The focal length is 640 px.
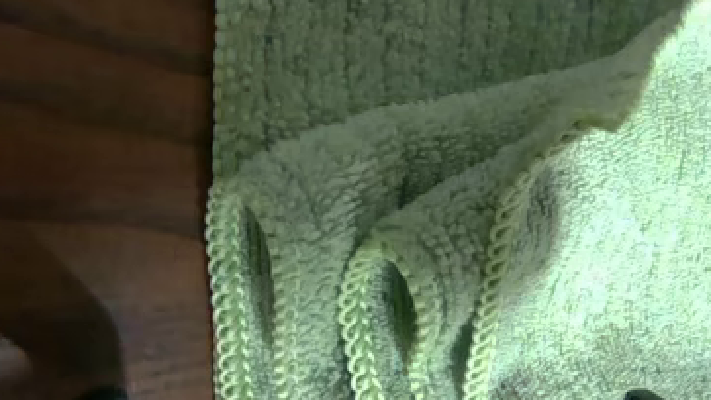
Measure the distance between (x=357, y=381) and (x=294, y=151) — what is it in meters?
0.036

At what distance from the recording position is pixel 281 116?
105 mm

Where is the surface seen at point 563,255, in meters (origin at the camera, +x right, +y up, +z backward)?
(0.036, -0.010, -0.111)

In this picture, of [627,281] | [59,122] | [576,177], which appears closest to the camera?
[59,122]

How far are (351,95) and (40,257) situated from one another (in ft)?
0.179

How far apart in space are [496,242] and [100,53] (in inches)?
2.47

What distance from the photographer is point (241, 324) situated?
9.8 cm

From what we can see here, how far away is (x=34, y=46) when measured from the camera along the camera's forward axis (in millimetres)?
83

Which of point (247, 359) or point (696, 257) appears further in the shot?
point (696, 257)

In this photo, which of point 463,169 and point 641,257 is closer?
point 463,169

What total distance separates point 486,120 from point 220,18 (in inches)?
1.81

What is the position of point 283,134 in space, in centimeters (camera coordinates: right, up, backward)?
(-1.2, 1.1, -10.5)

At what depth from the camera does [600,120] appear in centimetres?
10.7

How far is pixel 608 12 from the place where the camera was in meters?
0.135

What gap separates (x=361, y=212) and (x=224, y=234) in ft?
0.075

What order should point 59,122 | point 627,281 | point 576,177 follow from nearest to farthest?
point 59,122 → point 576,177 → point 627,281

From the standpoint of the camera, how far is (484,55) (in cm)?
12.2

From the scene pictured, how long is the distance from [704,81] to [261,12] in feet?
0.301

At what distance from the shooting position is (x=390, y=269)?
0.307 feet

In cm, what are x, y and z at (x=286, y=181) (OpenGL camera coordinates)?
(-0.9, 0.3, -8.9)

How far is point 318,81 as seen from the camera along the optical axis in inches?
4.20

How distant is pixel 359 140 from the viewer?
0.315 ft

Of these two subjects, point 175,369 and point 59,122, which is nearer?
point 59,122
